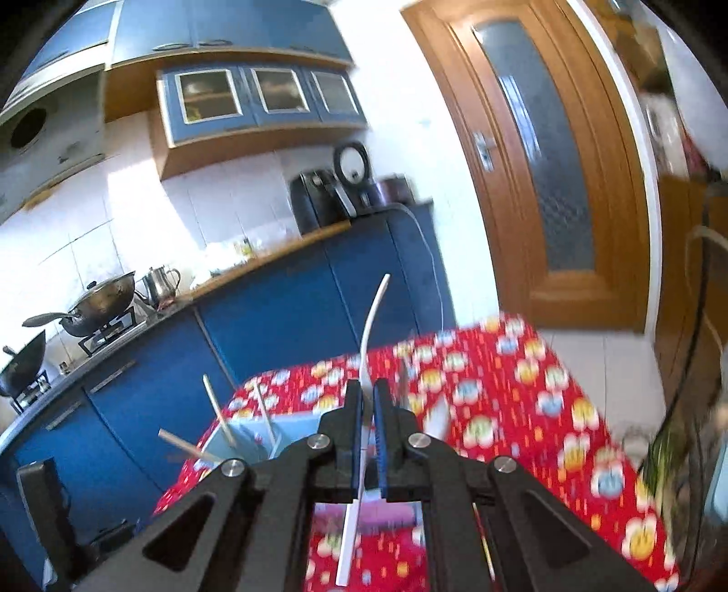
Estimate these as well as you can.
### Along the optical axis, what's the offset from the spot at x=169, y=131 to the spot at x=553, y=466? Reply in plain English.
Approximately -0.433 m.

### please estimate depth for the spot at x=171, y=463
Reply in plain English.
Estimated at 0.538 m.

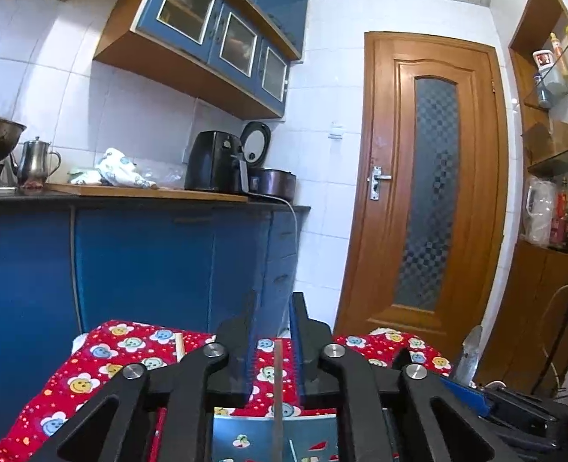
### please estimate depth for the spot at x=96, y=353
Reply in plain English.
Estimated at 0.258 m.

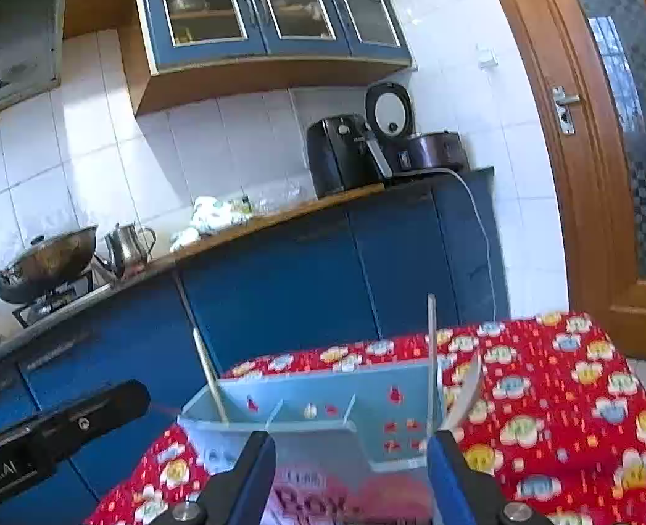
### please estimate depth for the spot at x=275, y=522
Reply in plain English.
Estimated at 0.238 m.

